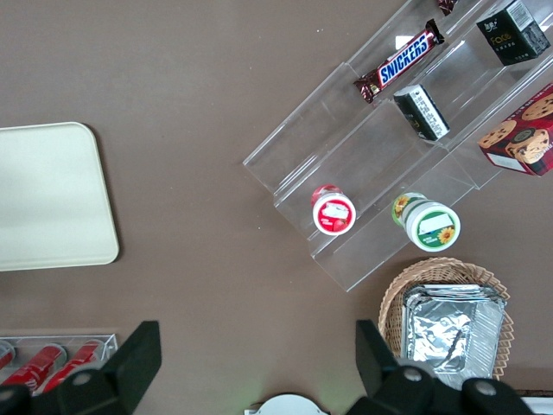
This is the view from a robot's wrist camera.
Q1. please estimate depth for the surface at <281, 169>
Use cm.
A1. 59.2 cm

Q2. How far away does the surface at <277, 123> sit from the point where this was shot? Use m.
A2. 0.572 m

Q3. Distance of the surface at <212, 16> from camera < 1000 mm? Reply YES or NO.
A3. YES

